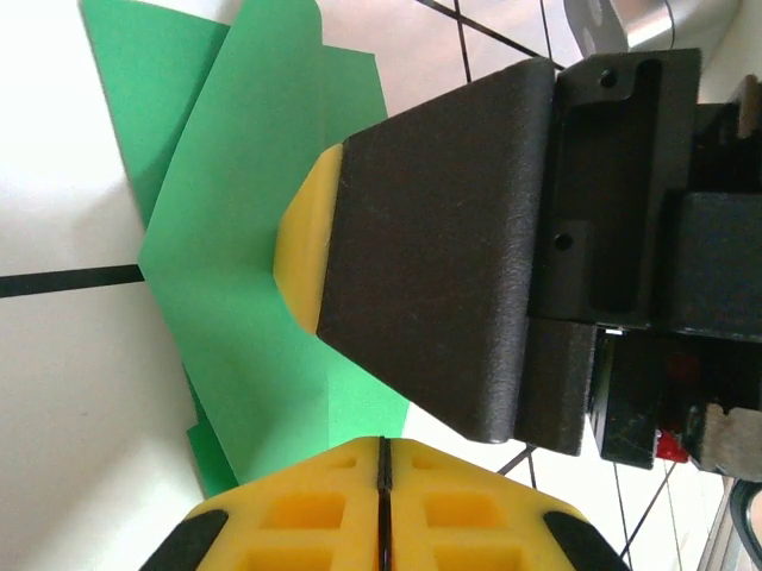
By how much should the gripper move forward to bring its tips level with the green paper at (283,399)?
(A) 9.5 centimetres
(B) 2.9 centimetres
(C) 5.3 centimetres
(B)

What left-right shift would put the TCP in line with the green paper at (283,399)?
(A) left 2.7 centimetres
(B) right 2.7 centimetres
(A)

